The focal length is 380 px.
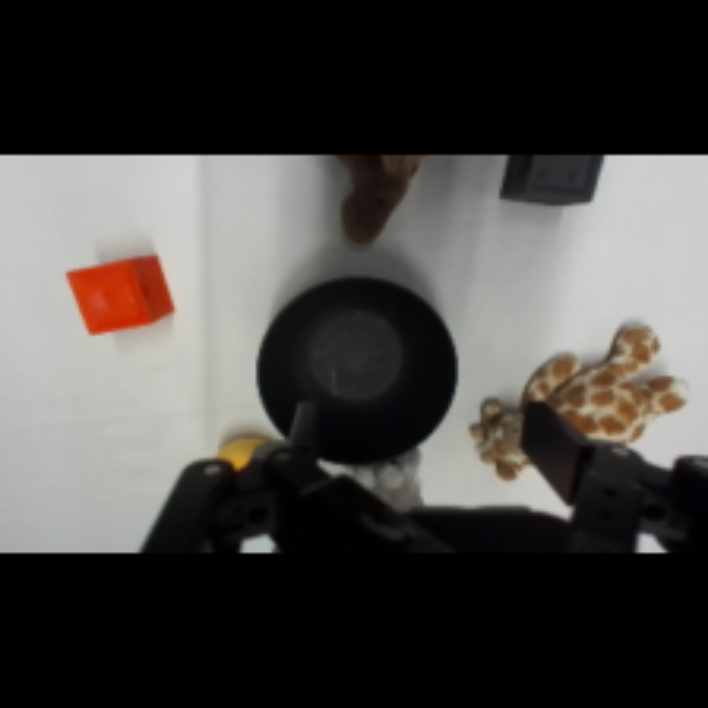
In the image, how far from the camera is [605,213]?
1.165 feet

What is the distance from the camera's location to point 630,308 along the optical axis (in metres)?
0.381

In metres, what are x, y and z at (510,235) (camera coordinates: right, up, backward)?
(0.146, 0.116, -0.359)

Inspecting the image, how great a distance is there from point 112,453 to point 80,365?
0.338 feet

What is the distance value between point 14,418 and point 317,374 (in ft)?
1.075

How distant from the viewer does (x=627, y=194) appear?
1.151 ft

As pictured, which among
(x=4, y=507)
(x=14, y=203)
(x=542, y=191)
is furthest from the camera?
(x=4, y=507)

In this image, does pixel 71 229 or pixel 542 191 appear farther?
pixel 71 229

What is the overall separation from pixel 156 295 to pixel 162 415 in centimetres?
13.6

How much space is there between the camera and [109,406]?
1.320ft

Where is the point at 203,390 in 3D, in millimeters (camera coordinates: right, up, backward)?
(-158, -33, -399)

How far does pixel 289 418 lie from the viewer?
0.354m

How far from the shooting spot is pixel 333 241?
0.358m

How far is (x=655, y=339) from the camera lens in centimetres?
37.3

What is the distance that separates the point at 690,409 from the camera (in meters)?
0.414

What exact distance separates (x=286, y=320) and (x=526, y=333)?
239 mm

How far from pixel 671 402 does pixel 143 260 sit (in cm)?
50.7

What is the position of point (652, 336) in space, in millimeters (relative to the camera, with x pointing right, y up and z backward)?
(290, 22, -373)

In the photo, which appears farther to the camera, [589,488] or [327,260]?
[327,260]

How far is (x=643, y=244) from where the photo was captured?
1.193 ft

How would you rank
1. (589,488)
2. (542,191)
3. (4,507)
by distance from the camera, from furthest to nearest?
1. (4,507)
2. (542,191)
3. (589,488)

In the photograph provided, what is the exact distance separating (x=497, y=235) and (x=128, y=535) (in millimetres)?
525

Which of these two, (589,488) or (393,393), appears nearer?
(589,488)
